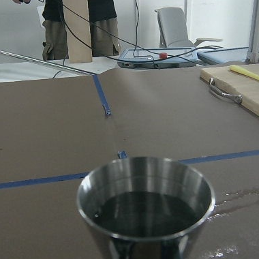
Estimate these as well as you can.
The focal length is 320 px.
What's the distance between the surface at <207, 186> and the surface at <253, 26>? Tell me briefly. approx 25.2 inches
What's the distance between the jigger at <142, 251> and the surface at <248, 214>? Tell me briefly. approx 6.4 inches
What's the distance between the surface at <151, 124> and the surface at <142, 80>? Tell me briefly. approx 8.6 inches
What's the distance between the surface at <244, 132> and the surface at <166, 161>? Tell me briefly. approx 10.3 inches
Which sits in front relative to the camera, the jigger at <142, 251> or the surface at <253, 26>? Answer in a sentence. That's the jigger at <142, 251>.
